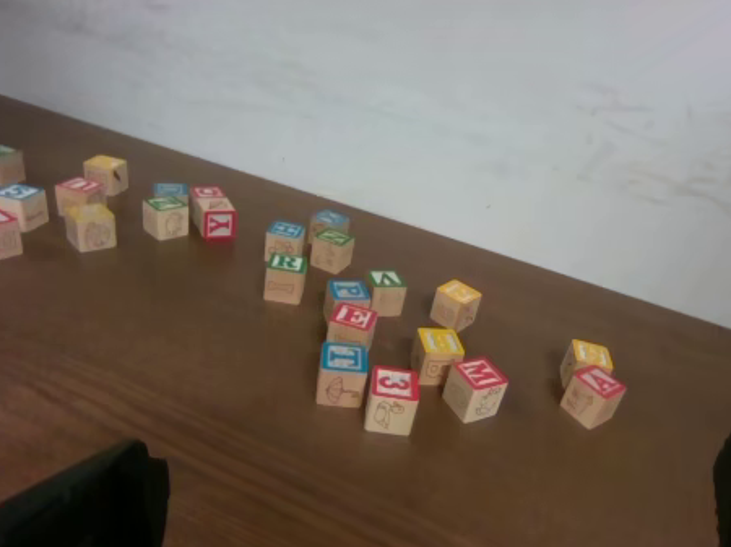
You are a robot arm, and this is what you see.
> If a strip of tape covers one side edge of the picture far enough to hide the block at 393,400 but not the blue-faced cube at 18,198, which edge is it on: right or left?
right
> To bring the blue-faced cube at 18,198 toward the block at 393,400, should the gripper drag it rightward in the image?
yes
